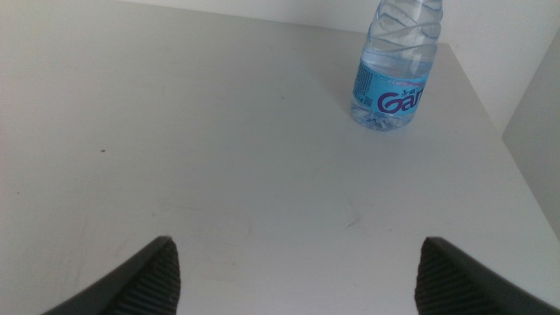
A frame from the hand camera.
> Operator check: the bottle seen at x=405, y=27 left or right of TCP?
Should be right.
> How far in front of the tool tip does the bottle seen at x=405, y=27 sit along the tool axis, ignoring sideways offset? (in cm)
26.1 cm in the pointing direction.
